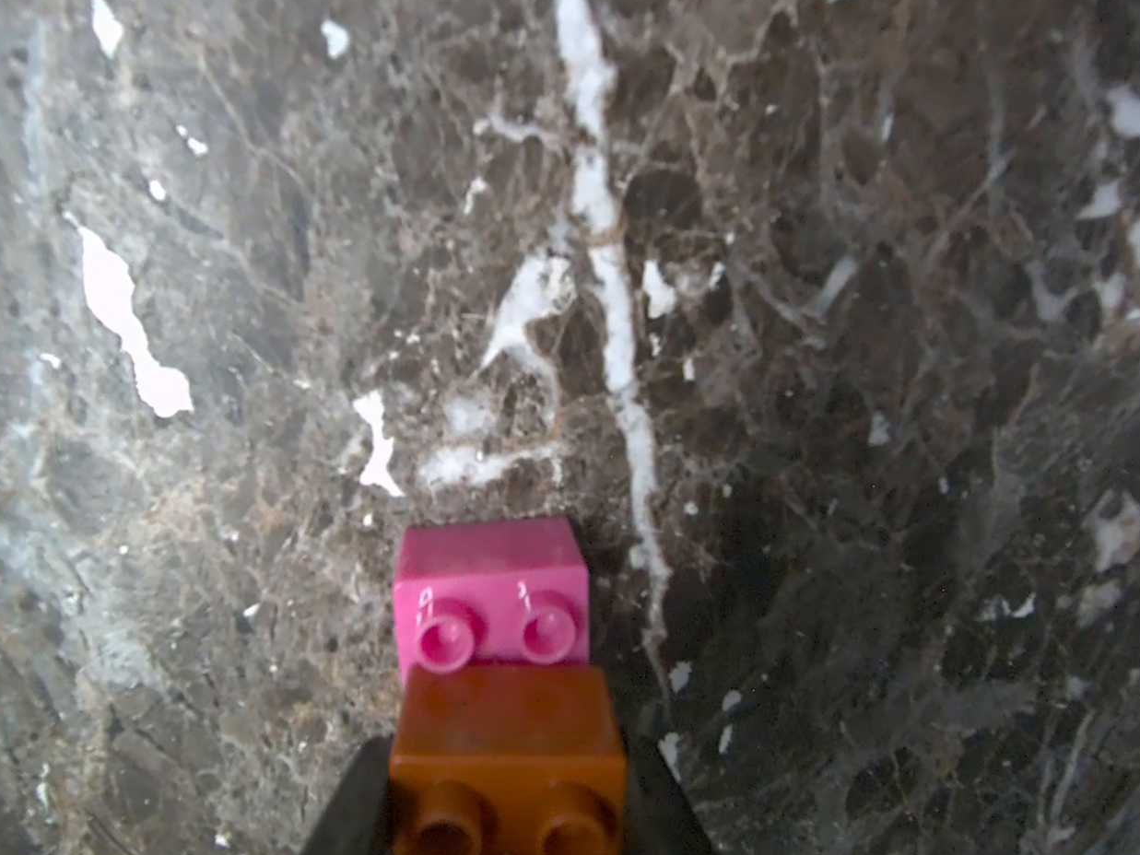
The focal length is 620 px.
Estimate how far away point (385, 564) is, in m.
0.119
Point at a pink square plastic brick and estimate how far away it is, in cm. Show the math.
Pixel: (489, 581)
Endpoints: (394, 606), (587, 589)
Apparent size = sqrt((587 - 394)^2 + (606 - 589)^2) = 194 px
Actual size: about 3.1 cm
Depth = focal length * actual size / apparent size = 620 * 3.1 / 194 = 9.9 cm
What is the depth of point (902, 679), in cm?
13.4
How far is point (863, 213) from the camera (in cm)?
10.7
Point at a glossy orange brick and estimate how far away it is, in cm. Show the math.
Pixel: (508, 766)
Endpoints: (390, 769), (626, 772)
Apparent size = sqrt((626 - 390)^2 + (772 - 769)^2) = 236 px
Actual size: about 3.1 cm
Depth = focal length * actual size / apparent size = 620 * 3.1 / 236 = 8.1 cm
